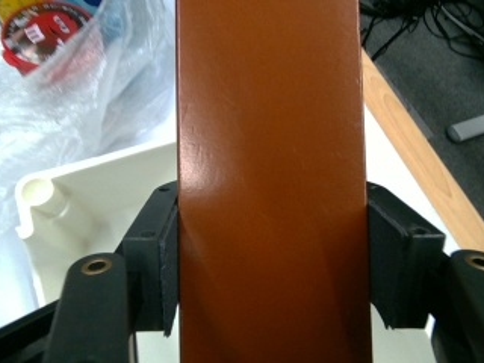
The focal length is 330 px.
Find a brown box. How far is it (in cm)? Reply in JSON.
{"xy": [266, 152], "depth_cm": 8.2}
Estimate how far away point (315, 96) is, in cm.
8.2
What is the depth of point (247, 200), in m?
0.081
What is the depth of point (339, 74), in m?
0.082
